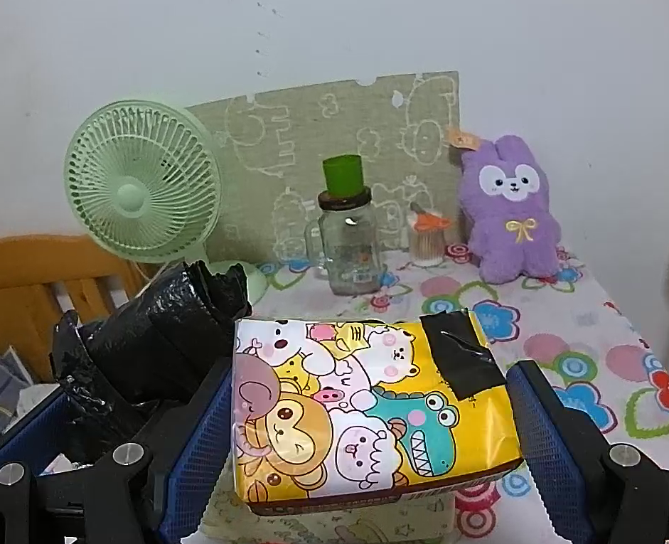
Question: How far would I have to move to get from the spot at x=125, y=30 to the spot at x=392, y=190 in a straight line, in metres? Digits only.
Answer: 0.525

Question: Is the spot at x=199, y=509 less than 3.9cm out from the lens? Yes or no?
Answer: no

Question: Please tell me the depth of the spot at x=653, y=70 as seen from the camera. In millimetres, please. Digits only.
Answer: 534

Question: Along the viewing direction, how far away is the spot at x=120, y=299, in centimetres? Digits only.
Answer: 81.2

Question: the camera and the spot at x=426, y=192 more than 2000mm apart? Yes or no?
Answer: no

